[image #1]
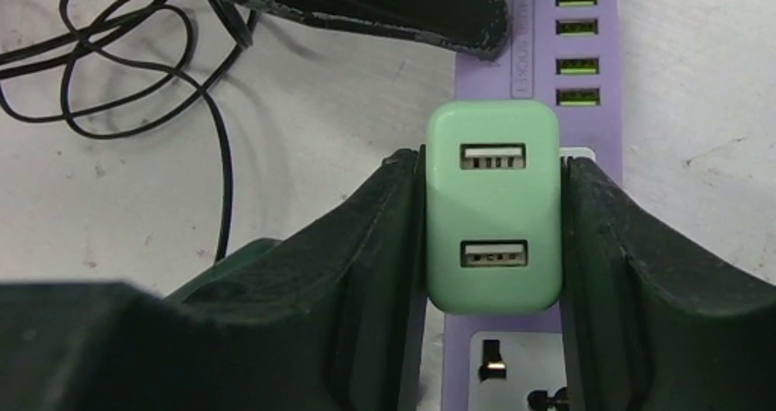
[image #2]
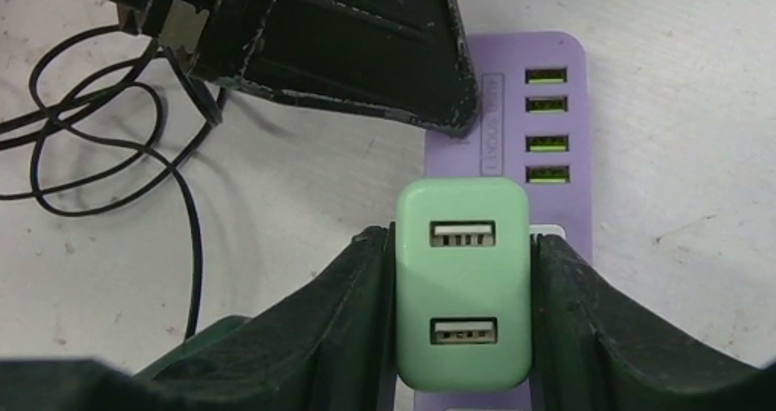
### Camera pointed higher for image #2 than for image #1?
yes

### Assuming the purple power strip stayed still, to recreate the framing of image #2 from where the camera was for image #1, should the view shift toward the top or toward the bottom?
toward the top

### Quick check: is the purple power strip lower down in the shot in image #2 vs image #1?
yes

